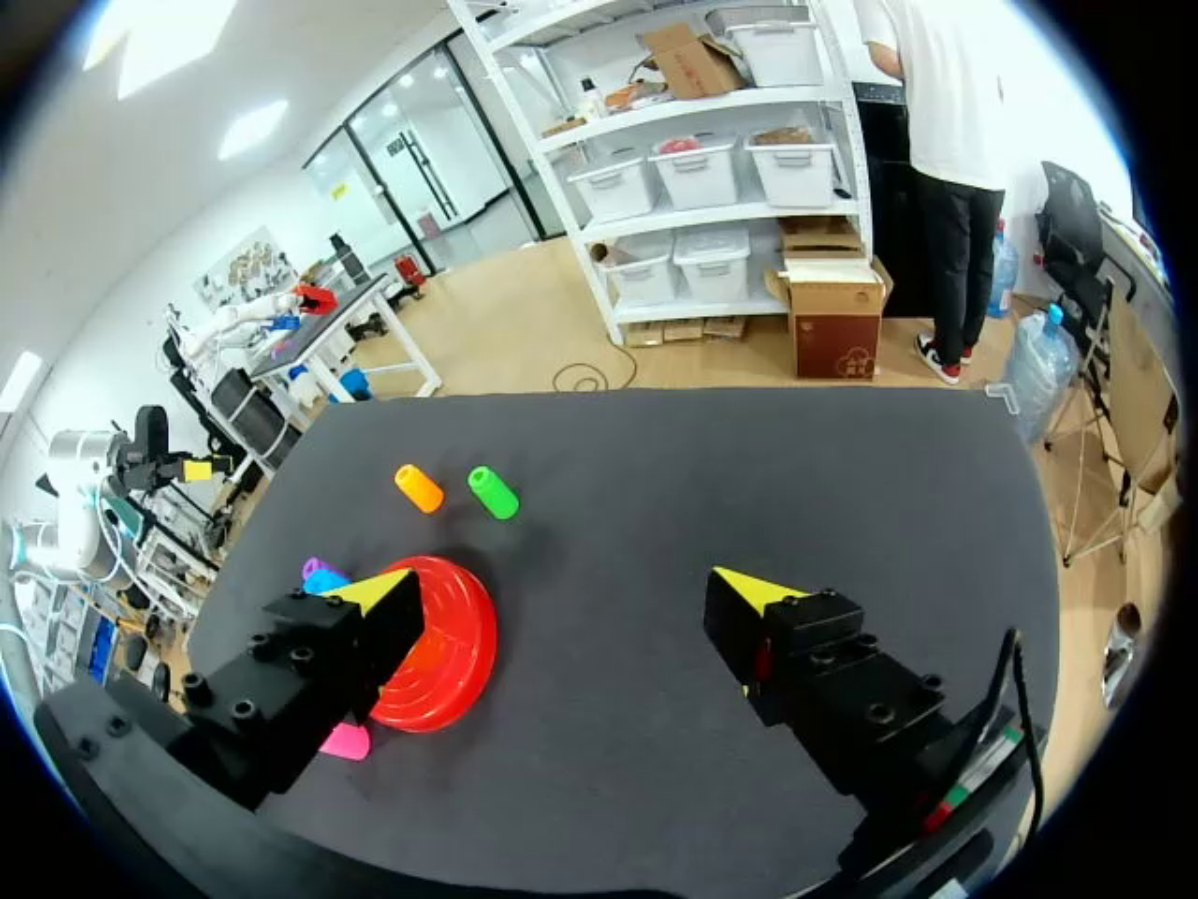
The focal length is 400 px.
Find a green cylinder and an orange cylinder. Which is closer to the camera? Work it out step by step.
Green cylinder: pixel (483, 482), depth ≈ 35.8 cm
Orange cylinder: pixel (414, 482), depth ≈ 40.6 cm
Comparison: 35.8 < 40.6
Closer to the camera: green cylinder
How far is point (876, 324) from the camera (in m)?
1.031
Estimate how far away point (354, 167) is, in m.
3.534
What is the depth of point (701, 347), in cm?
161.6
